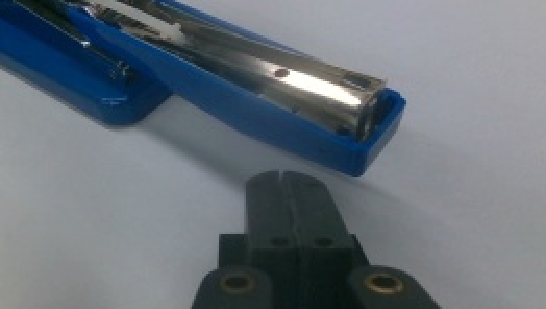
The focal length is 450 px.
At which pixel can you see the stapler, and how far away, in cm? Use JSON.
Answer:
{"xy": [163, 57], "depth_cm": 13.8}

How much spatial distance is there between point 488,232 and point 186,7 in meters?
0.118

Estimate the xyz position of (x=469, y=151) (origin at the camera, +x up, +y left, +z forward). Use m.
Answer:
(0.001, -0.066, 0.157)

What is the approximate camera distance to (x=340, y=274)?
7.3 centimetres

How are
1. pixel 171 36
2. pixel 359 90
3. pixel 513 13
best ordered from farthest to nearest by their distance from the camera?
pixel 513 13, pixel 171 36, pixel 359 90

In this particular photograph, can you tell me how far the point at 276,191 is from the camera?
0.095 meters

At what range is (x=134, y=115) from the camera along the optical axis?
0.520ft

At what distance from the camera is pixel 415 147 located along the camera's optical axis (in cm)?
15.8

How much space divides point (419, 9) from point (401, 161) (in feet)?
0.297

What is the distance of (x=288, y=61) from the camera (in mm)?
127

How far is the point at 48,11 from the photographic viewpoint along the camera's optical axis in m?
0.168

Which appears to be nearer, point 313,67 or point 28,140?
point 313,67

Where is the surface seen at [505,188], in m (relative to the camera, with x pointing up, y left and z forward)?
(-0.011, -0.073, 0.147)

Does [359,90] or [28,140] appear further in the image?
[28,140]

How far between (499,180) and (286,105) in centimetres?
7.7

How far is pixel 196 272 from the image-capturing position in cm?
12.6

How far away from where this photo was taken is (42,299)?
119 mm

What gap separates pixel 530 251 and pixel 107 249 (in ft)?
0.402
